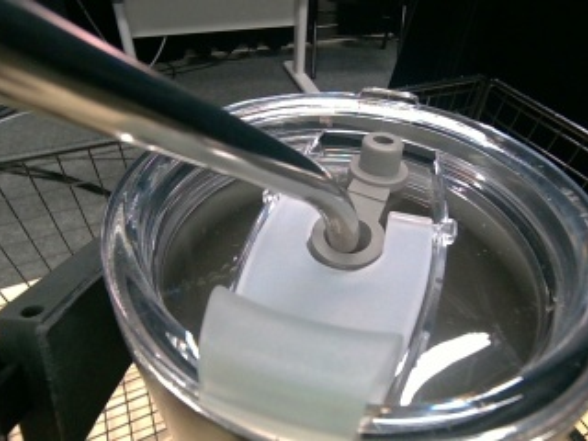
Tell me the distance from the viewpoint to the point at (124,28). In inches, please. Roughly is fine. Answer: 64 in
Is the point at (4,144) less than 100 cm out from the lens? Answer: no
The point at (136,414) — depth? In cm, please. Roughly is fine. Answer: 25 cm
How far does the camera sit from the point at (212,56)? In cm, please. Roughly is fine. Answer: 218 cm
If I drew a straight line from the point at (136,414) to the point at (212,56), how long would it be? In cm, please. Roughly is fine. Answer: 221 cm
